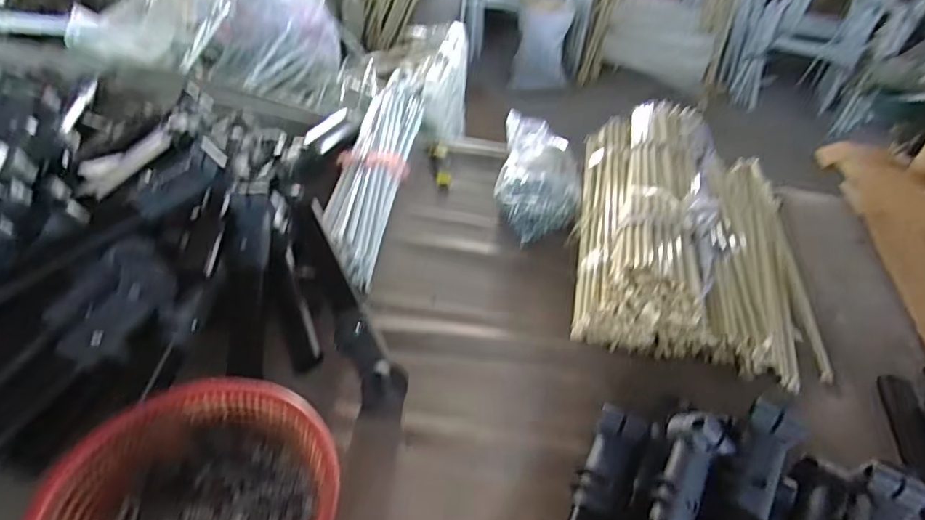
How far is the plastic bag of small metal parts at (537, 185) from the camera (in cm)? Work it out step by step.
Opposite edges: (543, 119), (521, 245)
Actual size ≈ 27.5 cm
Apparent size = √((543 − 521)² + (245 − 119)²) = 128 px
Focal length ≈ 530 px
Depth = focal length × actual size / apparent size = 530 × 27.5 / 128 = 113.9 cm
